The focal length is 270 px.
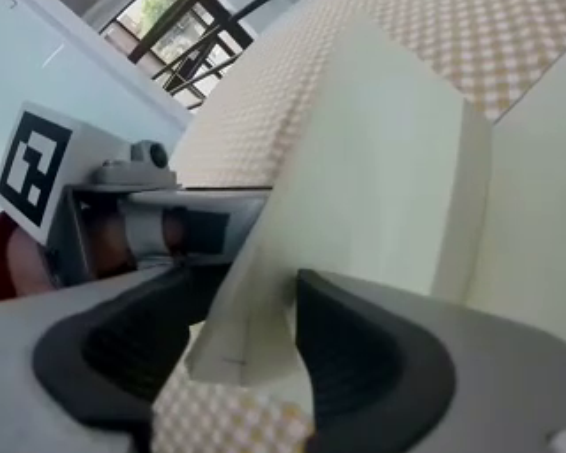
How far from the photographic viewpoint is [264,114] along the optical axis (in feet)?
1.350

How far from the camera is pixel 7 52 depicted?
2.643 ft

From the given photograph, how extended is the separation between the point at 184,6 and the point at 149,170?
51.60 inches

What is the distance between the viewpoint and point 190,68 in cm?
517.1

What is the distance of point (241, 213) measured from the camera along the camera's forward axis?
0.123 meters

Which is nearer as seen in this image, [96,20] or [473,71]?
[473,71]

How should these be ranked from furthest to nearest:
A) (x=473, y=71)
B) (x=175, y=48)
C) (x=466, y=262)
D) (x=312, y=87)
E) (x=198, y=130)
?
(x=175, y=48) > (x=198, y=130) > (x=312, y=87) > (x=473, y=71) > (x=466, y=262)

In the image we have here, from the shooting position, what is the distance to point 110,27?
381.9cm

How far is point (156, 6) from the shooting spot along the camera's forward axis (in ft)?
14.086

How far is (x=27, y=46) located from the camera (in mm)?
874

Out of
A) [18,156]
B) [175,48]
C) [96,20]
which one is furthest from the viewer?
[175,48]

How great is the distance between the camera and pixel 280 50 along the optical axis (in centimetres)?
48.1

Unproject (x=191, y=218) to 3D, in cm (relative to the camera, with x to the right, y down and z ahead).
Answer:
(-4.3, -0.2, 12.4)

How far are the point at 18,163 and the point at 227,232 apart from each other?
4.90 inches

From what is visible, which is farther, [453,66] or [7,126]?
[7,126]

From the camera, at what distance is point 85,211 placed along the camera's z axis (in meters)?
0.120

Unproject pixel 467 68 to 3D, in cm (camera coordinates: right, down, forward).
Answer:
(19.6, -14.2, 21.4)

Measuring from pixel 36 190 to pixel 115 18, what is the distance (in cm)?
665.0

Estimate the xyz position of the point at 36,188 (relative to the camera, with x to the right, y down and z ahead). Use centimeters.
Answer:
(-12.5, -1.0, 10.3)

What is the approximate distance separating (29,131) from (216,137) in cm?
40.2

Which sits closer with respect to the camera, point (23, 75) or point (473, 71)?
point (473, 71)

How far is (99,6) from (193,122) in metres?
5.224

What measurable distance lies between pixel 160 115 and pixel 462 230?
1928mm
